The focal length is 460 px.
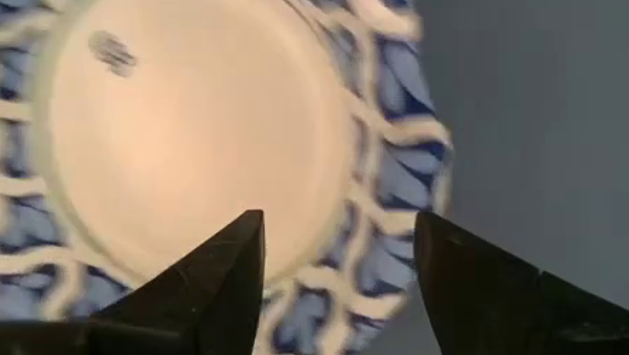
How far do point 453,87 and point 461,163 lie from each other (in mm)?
27

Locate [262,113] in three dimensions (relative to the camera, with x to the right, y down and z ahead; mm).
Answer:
(-18, -23, 160)

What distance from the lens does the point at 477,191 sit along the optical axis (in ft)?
0.545

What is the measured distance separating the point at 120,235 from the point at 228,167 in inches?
2.20

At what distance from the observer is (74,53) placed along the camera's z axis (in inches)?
6.57

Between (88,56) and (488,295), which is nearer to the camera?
(488,295)

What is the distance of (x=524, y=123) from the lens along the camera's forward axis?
15.5 centimetres

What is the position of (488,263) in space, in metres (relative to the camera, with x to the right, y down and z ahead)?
(0.028, 0.014, 0.077)

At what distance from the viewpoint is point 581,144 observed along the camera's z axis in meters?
0.154

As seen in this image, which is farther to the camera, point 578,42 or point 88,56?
point 88,56

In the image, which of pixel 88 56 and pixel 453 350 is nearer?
pixel 453 350

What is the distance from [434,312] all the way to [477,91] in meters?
0.089

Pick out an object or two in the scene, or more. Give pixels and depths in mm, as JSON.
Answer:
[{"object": "table dish", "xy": [192, 121], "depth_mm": 167}]

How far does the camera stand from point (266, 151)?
16.4 cm

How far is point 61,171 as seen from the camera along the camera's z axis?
0.178 meters

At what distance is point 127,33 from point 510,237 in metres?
0.156

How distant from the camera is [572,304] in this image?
0.064 metres

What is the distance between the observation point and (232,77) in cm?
15.9
